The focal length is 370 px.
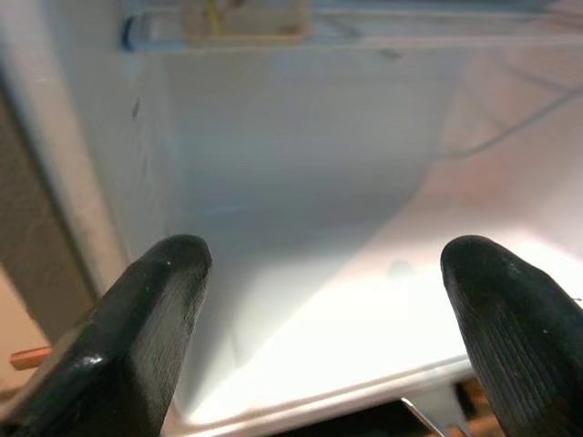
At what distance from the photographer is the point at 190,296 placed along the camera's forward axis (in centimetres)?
8.8

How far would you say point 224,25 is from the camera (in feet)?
0.513

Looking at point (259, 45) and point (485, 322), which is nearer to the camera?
point (485, 322)

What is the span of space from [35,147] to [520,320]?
11.4 centimetres

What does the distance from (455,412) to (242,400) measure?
0.157 m

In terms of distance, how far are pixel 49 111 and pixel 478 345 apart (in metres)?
0.114

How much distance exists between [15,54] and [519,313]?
11.5cm

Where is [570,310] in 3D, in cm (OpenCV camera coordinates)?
(4.9, 1.6, 6.4)

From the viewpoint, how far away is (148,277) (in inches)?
2.88

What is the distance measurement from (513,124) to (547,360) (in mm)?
370

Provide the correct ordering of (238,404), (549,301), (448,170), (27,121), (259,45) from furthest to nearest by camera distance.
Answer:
(448,170), (238,404), (259,45), (27,121), (549,301)

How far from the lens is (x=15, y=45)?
78 millimetres

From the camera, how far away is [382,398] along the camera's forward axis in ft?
0.811

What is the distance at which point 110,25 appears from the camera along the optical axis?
0.140m

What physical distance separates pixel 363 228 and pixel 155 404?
0.312 meters

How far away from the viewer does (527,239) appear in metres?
0.356

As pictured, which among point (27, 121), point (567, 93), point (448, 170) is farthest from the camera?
point (448, 170)

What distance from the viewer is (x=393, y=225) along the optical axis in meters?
0.370

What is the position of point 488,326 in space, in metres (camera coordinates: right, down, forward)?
(0.041, 0.023, 0.076)

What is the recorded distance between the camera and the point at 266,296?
295 millimetres

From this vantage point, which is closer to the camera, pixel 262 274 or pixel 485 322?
pixel 485 322

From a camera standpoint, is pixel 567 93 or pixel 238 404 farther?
pixel 567 93

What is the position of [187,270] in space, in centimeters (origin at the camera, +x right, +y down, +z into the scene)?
(-2.4, 1.2, 8.5)
